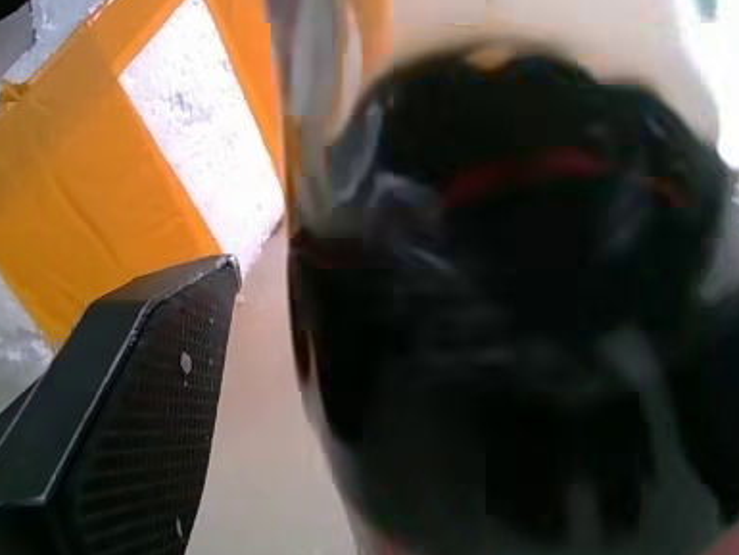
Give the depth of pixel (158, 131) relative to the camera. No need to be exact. 0.18 m.
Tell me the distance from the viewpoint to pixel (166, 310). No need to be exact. 0.08 m.
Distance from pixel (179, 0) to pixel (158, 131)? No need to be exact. 0.03 m.
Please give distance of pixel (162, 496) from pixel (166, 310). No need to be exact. 0.02 m.
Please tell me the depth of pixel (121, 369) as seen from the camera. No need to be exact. 0.07 m.
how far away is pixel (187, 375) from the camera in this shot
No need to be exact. 0.08 m.
